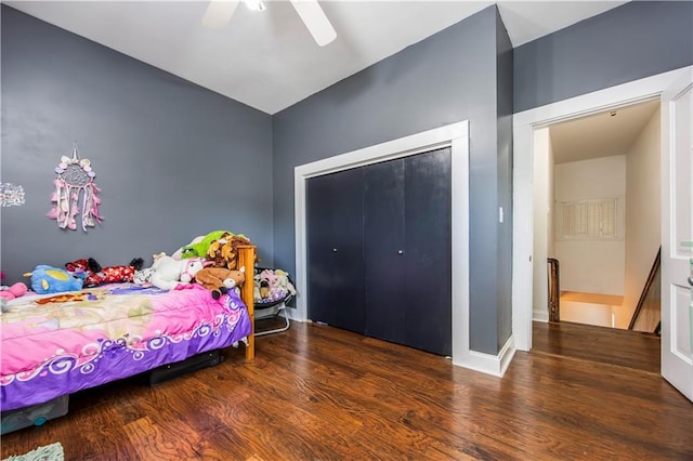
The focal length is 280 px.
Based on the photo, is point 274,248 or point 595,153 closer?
point 274,248

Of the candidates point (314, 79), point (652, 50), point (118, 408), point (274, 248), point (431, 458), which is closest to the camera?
point (431, 458)

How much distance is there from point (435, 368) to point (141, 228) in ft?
9.10

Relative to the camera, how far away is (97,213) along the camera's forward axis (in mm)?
2283

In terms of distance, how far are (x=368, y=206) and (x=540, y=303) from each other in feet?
8.19

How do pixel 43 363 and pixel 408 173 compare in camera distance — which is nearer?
pixel 43 363

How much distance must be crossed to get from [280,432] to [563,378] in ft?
6.11

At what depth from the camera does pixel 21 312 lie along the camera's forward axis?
1.39 m

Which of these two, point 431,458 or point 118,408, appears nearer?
point 431,458

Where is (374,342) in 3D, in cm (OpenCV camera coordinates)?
(25, 103, 253)

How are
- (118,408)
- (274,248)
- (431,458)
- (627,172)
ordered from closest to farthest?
(431,458) < (118,408) < (274,248) < (627,172)

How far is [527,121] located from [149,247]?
3.52 meters

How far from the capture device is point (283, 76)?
279 cm

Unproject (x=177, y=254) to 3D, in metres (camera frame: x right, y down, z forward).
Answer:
(-1.51, 0.22, 2.45)

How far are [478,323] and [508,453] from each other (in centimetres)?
88

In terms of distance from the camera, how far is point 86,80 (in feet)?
7.36

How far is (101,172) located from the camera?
231cm

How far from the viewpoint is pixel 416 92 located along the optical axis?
2.31 metres

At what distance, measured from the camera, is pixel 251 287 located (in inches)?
87.3

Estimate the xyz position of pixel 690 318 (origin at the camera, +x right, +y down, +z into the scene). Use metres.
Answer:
(1.96, 0.50, 1.57)

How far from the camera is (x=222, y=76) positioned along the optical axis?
9.10ft

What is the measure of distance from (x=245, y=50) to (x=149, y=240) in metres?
1.93

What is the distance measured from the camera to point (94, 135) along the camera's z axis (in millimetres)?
2279
